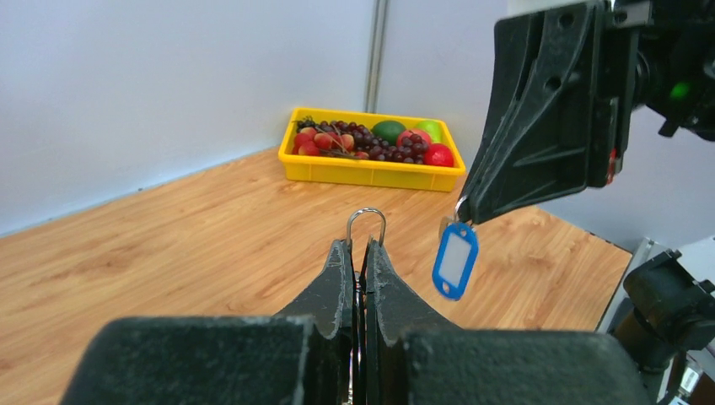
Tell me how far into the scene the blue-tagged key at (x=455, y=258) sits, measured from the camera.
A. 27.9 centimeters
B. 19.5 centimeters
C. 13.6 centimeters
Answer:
B
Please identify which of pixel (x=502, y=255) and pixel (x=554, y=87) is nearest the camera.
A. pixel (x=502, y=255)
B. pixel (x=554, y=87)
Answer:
B
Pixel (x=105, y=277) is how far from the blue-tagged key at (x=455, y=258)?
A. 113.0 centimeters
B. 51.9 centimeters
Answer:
B
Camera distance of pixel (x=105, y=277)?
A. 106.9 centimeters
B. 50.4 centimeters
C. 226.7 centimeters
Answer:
B
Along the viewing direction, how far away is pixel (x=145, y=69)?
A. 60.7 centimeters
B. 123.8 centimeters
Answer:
A
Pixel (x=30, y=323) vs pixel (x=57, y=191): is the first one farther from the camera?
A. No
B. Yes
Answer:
A
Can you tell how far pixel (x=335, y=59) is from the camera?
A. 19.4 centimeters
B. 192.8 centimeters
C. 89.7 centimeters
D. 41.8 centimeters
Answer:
C
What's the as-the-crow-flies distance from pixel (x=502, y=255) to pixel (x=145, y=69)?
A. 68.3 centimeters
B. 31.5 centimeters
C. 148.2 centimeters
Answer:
A
